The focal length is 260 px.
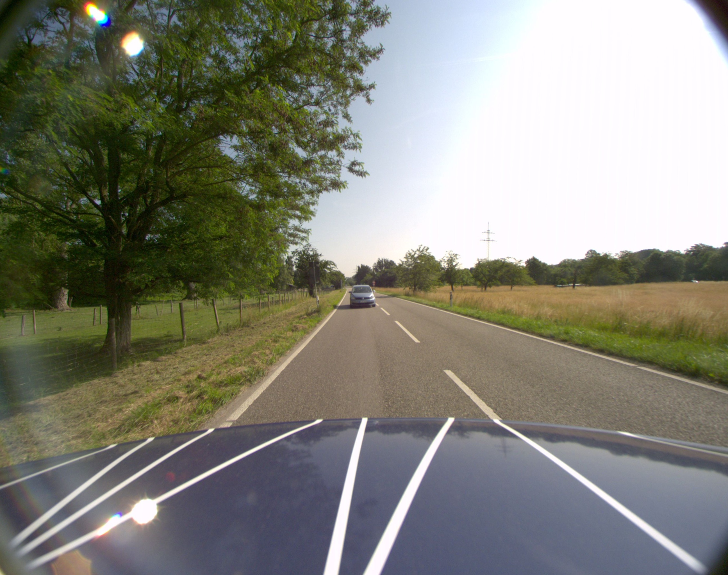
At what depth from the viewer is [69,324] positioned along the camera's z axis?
71.7 ft

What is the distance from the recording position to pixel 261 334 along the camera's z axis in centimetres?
997

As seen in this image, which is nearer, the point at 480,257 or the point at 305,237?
the point at 305,237

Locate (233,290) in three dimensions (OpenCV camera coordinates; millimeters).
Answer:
(-4384, -9, 8489)

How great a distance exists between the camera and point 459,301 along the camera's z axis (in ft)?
55.9

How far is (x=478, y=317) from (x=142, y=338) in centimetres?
1696

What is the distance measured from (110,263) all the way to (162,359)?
3300 millimetres

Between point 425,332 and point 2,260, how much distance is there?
885cm

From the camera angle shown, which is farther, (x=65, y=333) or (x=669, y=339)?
(x=65, y=333)

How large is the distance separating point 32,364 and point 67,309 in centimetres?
4153

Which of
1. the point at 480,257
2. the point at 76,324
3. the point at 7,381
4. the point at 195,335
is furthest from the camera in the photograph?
the point at 480,257

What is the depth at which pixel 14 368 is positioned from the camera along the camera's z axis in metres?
9.00

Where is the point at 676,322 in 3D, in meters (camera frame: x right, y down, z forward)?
(6.84, 0.71, 5.62)

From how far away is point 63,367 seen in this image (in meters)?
8.52

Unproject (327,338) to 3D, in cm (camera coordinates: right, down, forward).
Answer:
(-123, 156, 825)

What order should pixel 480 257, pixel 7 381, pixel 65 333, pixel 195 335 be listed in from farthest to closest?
1. pixel 480 257
2. pixel 65 333
3. pixel 195 335
4. pixel 7 381

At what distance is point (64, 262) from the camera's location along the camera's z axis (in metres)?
8.09

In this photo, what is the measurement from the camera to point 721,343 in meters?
5.07

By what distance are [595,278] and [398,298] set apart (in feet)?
277

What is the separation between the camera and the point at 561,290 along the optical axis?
39.0m

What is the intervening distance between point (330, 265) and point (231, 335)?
23918 mm

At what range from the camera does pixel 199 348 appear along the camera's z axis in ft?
30.1

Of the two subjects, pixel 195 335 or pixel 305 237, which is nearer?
pixel 305 237
